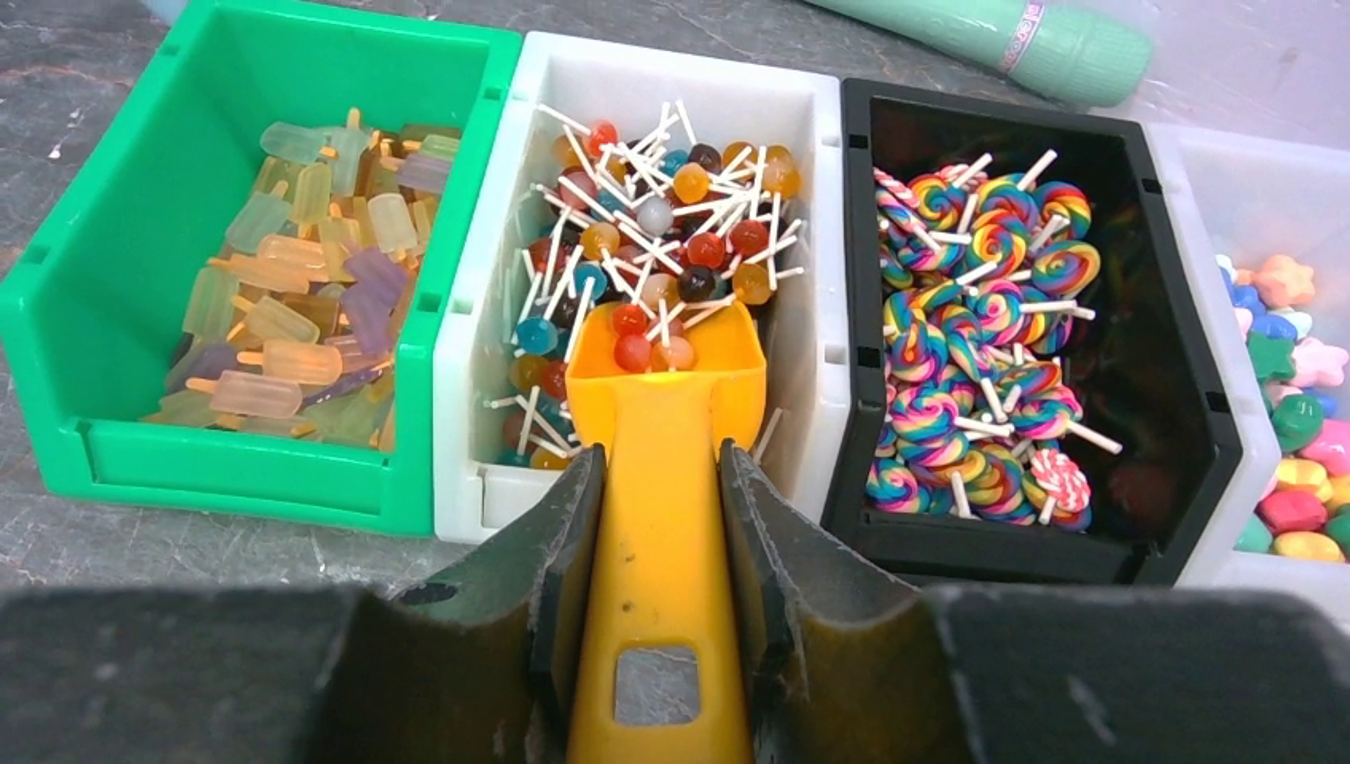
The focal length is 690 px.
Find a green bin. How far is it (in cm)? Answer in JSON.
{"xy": [260, 62], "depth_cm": 26.1}
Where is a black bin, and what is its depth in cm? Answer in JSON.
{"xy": [1140, 374], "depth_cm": 23.9}
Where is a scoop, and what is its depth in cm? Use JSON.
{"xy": [663, 414], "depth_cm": 15.3}
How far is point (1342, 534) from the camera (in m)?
0.26
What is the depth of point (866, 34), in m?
0.40
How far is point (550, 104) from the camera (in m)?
0.25
